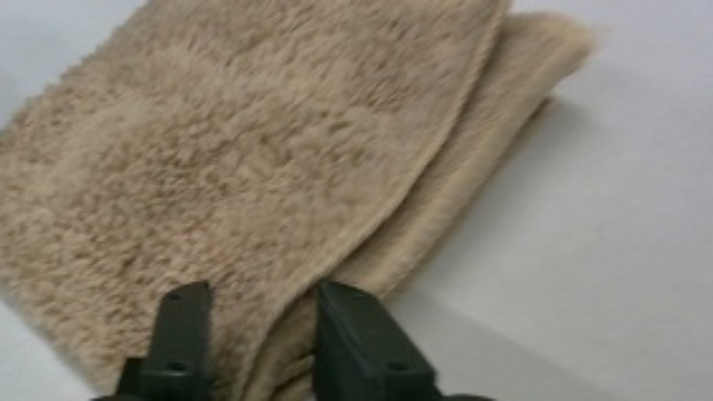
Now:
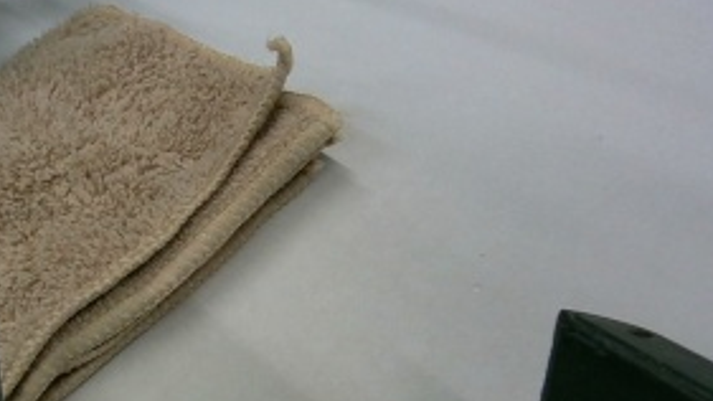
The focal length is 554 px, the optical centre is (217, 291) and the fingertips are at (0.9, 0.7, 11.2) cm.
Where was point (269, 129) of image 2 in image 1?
[499, 60]
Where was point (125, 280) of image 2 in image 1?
[348, 261]
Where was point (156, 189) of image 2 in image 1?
[356, 150]
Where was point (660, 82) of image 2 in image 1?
out of view
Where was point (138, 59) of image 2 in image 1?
[290, 2]
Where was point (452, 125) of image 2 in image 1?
out of view
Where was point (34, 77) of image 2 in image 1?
[165, 32]
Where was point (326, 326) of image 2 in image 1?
[619, 305]
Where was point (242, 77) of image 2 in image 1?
[432, 6]
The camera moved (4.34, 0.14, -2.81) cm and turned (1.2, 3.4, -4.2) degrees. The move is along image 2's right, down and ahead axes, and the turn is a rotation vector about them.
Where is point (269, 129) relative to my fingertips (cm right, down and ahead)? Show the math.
Same point in image 1: (499, 60)
Lens distortion: small
Without the rotation = (499, 60) rotated by (-1.2, -3.4, 4.2) degrees = (472, 99)
Disparity in x = 472 - 269 = 203 px
Pixels from centre = 472 - 217 = 255 px
Depth = (focal length * move right - pixels from centre * move ahead) / disparity = (554 * 4.34 - 255 * (-2.81)) / 203 = (2404.36 - (-716.55)) / 203 = 3120.91 / 203 = 15.4 cm
Right of the camera = (x - centre x) * depth / focal length = (269 - 217) * 15.4 / 554 = 1.4 cm
Down from the camera = (y - centre y) * depth / focal length = (129 - 291) * 15.4 / 554 = -4.5 cm
Offset = (right, down, depth) - fingertips = (1.4, -4.5, 15.4) - (0.9, 0.7, 11.2) = (0.5, -5.2, 4.2) cm
Is that point where the fingertips would close? no
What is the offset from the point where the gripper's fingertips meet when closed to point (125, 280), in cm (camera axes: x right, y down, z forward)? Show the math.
Same point in image 1: (348, 261)
Lens distortion: small
Without the rotation = (348, 261) rotated by (-1.2, -3.4, 4.2) degrees = (315, 281)
Disparity in x = 315 - 125 = 190 px
Pixels from centre = 315 - 217 = 98 px
Depth = (focal length * move right - pixels from centre * move ahead) / disparity = (554 * 4.34 - 98 * (-2.81)) / 190 = (2404.36 - (-275.38)) / 190 = 2679.74 / 190 = 14.1 cm
Right of the camera = (x - centre x) * depth / focal length = (125 - 217) * 14.1 / 554 = -2.3 cm
Down from the camera = (y - centre y) * depth / focal length = (280 - 291) * 14.1 / 554 = -0.3 cm
Offset = (right, down, depth) - fingertips = (-2.3, -0.3, 14.1) - (0.9, 0.7, 11.2) = (-3.2, -1.0, 2.9) cm
Is that point where the fingertips would close? no
